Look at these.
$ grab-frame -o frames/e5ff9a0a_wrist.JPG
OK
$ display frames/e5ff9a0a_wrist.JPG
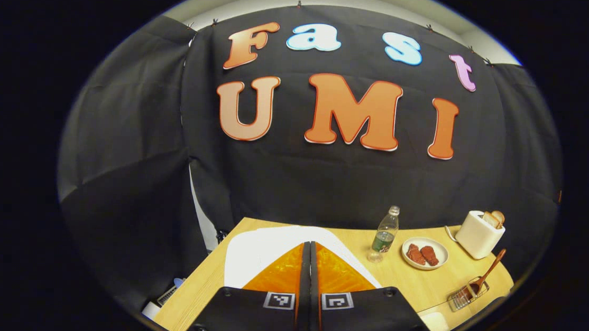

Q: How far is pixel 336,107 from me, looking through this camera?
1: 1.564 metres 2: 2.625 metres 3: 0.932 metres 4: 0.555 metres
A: 4
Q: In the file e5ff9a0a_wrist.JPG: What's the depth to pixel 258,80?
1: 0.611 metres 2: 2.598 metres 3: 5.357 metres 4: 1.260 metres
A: 1
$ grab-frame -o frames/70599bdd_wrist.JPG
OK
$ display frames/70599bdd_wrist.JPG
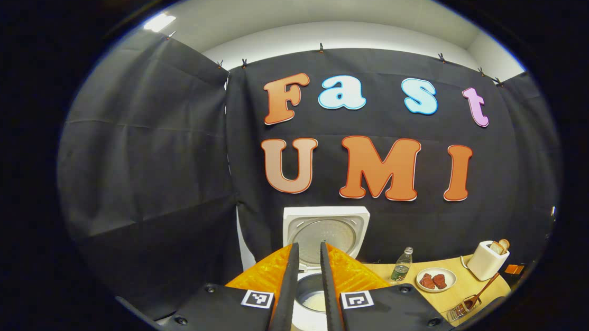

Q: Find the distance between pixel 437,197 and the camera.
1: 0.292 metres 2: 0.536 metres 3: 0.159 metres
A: 2
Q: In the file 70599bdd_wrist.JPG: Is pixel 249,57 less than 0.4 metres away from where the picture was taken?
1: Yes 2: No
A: 2
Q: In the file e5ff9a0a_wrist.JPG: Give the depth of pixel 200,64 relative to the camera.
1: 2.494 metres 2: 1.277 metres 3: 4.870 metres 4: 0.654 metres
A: 4
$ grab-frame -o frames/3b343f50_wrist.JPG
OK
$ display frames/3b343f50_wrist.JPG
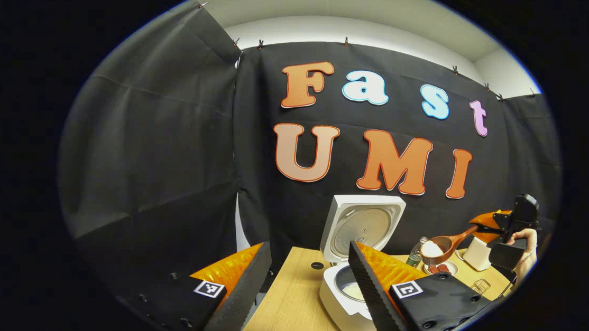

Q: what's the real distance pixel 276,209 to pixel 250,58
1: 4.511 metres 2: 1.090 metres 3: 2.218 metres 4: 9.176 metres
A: 2
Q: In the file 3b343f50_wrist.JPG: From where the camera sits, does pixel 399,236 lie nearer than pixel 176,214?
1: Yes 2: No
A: 2
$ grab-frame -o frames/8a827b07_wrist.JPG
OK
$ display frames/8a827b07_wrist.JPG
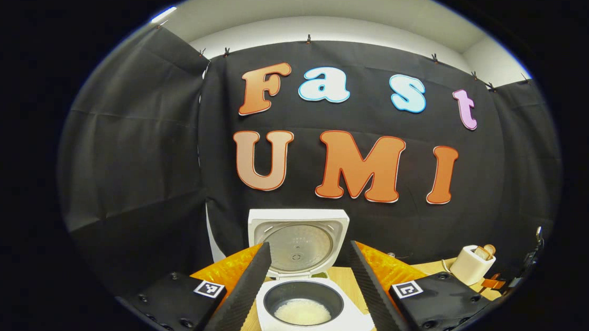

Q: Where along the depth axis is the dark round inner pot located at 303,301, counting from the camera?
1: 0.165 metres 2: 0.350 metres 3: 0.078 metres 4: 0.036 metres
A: 2
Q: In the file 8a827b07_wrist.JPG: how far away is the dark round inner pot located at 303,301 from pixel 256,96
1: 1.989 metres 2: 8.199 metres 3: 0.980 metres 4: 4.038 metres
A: 3
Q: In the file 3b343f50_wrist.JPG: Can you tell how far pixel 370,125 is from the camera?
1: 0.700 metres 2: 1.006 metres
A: 1
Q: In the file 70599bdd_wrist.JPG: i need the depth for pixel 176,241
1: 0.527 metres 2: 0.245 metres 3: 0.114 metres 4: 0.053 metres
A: 1
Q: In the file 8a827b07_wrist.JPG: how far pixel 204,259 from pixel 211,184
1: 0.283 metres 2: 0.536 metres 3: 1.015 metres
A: 2
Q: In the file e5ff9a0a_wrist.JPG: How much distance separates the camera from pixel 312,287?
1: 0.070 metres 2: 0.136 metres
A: 1
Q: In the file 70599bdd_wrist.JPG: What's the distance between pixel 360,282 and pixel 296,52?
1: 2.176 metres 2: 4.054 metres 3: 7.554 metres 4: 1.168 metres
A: 4
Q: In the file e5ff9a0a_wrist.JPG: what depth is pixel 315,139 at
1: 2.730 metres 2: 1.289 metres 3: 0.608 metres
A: 3
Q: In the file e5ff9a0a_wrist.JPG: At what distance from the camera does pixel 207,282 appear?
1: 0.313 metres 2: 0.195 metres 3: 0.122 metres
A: 1
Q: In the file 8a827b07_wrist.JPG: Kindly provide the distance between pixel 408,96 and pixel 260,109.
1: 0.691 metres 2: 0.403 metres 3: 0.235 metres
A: 1
